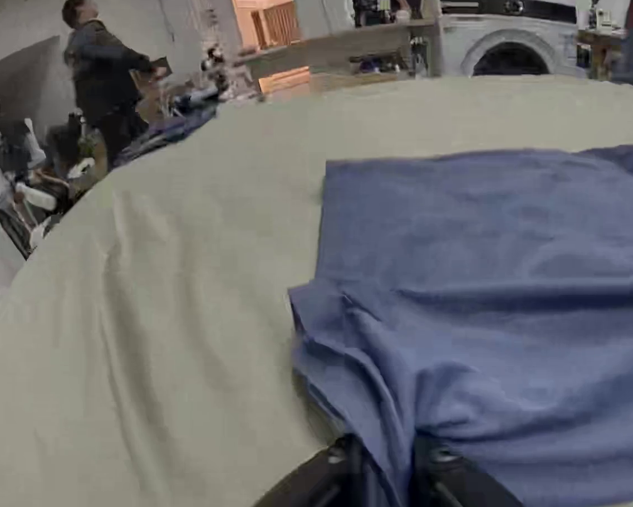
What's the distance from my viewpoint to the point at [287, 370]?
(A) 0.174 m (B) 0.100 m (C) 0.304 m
A
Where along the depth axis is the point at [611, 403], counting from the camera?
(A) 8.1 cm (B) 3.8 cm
A
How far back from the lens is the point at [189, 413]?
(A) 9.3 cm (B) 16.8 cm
B
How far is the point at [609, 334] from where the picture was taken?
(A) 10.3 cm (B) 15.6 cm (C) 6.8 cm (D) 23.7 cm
A
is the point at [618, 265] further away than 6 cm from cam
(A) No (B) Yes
B
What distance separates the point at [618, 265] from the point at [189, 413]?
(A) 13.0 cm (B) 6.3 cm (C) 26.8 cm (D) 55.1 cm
C
